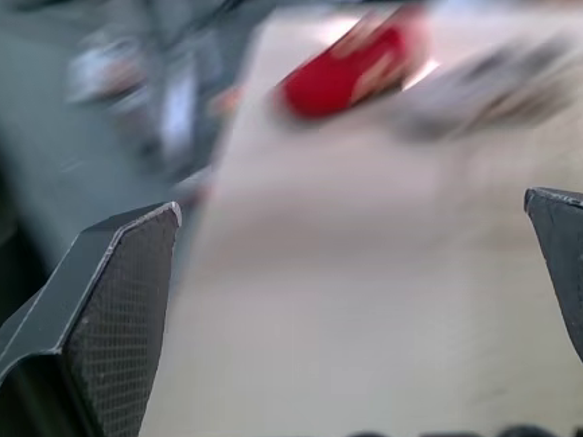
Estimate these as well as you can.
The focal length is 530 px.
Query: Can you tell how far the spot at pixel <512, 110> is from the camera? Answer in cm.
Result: I'd estimate 45.0 centimeters.
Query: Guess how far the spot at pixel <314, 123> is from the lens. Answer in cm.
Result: Estimated at 48.4 centimeters.
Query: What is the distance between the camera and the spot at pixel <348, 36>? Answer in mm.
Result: It's about 490 millimeters away.
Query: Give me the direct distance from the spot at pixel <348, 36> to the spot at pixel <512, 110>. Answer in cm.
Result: Straight line: 16.7 centimeters.
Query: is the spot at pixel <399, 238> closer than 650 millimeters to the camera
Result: Yes.
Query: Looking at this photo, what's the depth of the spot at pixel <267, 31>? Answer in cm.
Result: That's 62.3 centimeters.
